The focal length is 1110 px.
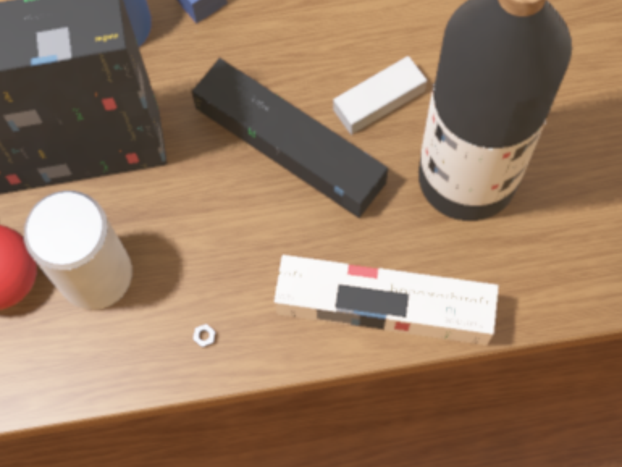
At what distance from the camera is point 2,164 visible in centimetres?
93.8

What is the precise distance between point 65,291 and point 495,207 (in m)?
0.371

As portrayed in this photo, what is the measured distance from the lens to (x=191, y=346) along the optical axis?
0.946 meters

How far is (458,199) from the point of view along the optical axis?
0.938 metres

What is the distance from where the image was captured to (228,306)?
95.8cm

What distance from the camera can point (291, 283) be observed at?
0.922m

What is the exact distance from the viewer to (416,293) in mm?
918

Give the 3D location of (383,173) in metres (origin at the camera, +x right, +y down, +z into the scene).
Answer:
(0.062, -0.051, 0.957)

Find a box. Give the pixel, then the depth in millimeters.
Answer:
(386, 299), 916 millimeters

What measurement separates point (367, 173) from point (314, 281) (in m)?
0.108

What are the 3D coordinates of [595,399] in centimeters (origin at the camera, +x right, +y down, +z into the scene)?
(38.5, 22.6, 153.0)

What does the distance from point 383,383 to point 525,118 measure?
80.5cm

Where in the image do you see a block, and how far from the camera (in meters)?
(380, 94), 0.997 meters

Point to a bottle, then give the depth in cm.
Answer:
[493,94], 75.9 cm

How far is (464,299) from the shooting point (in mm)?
915

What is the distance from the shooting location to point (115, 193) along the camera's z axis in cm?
99.6
